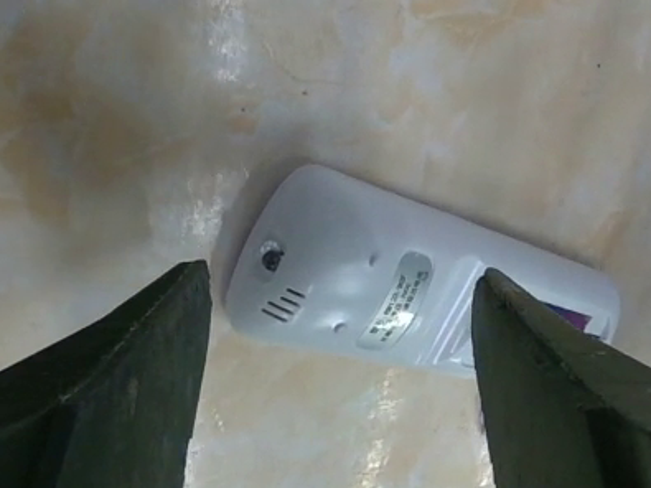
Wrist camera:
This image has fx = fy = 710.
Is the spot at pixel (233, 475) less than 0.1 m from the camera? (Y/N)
N
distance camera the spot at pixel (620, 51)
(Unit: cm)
21.0
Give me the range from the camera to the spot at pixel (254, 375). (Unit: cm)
19.4
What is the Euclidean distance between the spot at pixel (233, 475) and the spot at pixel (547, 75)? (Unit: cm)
14.5
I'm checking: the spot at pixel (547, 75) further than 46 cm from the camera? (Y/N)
N
